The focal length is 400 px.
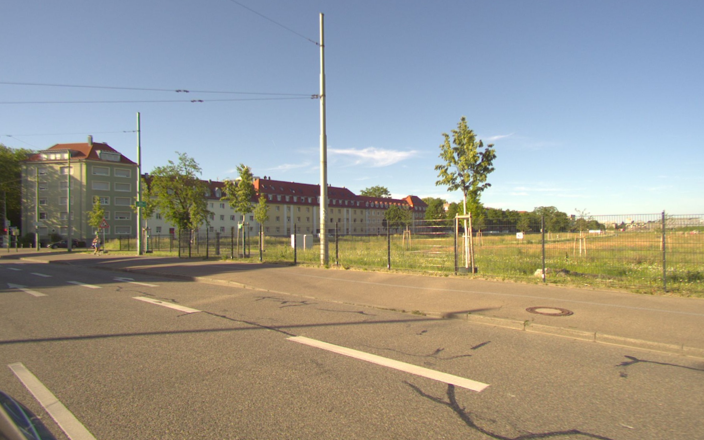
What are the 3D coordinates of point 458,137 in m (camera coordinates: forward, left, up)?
(14.17, -3.73, 2.81)

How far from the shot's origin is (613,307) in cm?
759

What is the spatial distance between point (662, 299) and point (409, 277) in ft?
20.8

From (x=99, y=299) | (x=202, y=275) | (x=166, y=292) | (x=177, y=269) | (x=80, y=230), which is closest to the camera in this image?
(x=99, y=299)

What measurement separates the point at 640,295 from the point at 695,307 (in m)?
1.27

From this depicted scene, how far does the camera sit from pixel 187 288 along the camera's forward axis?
39.9ft

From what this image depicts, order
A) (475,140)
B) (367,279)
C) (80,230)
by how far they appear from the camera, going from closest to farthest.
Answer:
(367,279), (475,140), (80,230)

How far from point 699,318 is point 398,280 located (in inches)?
280

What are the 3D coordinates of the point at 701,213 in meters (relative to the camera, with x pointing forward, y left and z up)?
(8.44, -7.29, 0.12)

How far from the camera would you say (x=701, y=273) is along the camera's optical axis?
17.0 meters

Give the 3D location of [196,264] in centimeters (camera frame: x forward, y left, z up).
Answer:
(2056, 801, -222)

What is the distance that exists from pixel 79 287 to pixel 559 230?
46.0 ft

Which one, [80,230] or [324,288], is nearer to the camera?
[324,288]

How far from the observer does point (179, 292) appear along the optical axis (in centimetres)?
1124

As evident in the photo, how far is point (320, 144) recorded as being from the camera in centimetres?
1629

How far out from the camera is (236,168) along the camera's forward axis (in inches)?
922

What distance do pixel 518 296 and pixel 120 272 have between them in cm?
1745

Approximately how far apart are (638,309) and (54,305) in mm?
11888

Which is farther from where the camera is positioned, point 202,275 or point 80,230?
point 80,230

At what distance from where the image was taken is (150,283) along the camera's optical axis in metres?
13.6

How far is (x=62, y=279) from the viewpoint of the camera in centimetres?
1531

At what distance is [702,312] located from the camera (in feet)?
23.3

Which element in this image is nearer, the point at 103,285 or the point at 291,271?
the point at 103,285
